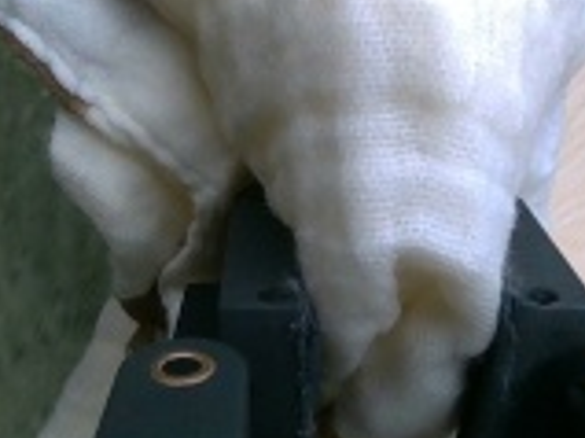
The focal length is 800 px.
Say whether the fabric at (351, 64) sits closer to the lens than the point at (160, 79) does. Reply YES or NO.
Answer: YES
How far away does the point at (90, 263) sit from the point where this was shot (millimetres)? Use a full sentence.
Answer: The point at (90, 263) sits 280 mm from the camera.
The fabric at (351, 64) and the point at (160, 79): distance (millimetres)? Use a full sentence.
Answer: Measured point to point, the fabric at (351, 64) and the point at (160, 79) are 30 mm apart.
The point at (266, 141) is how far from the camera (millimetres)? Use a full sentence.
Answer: The depth of the point at (266, 141) is 87 mm.
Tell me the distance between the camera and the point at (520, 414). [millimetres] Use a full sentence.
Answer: From the lens, the point at (520, 414) is about 81 mm away.
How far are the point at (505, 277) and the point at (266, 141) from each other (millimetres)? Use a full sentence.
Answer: The straight-line distance between the point at (505, 277) and the point at (266, 141) is 29 mm.
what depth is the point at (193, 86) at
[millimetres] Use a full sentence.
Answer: The camera depth at the point at (193, 86) is 96 mm.
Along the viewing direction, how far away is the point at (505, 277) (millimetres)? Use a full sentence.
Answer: Along the camera's viewing axis, the point at (505, 277) is 83 mm out.
